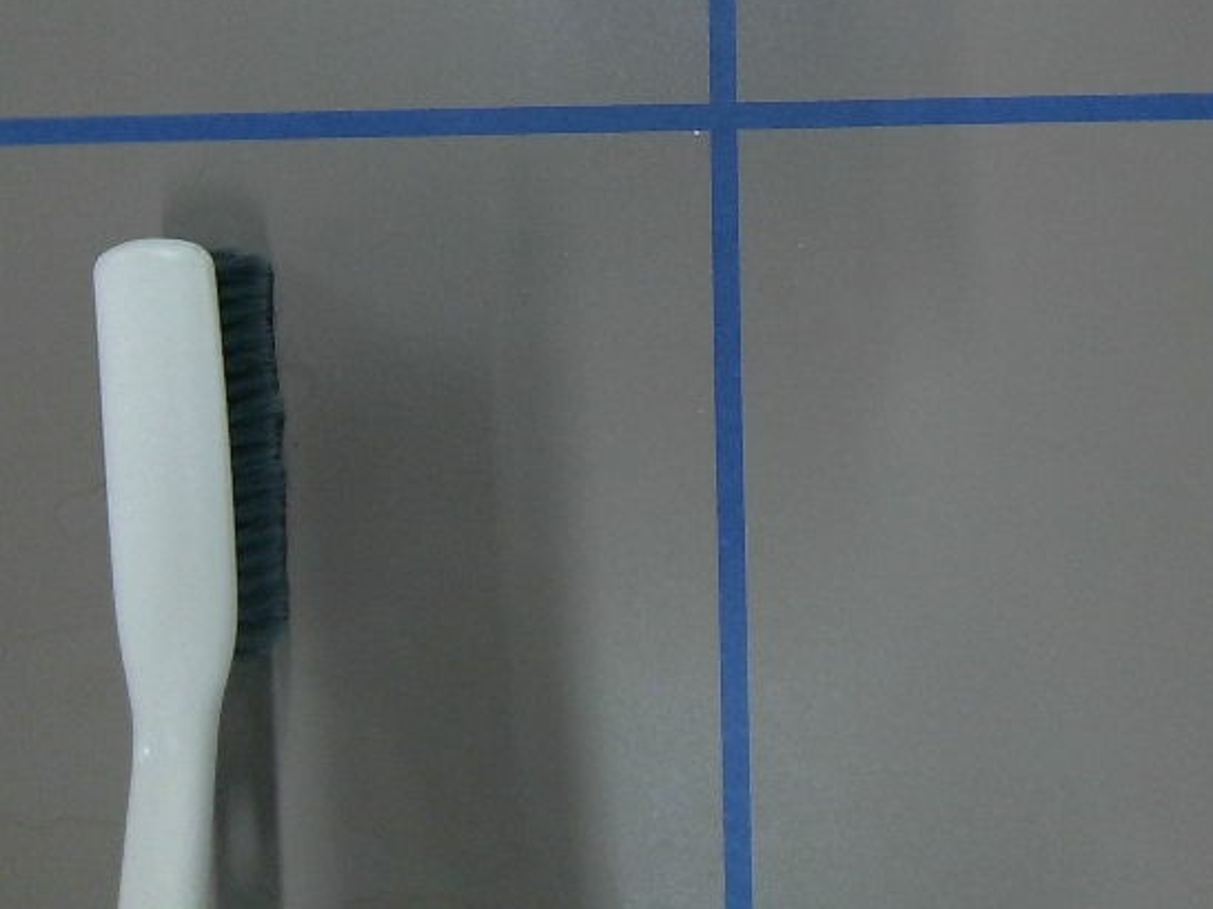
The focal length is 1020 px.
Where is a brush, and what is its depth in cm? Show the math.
Position in the image: (189, 389)
Opposite edges: (114, 576), (285, 569)
Apparent size = sqrt((285 - 114)^2 + (576 - 569)^2) = 171 px
Physical size: about 5.8 cm
Depth = focal length * physical size / apparent size = 1020 * 5.8 / 171 = 34.6 cm
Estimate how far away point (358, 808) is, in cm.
37.7
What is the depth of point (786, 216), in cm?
38.1
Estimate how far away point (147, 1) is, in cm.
38.0
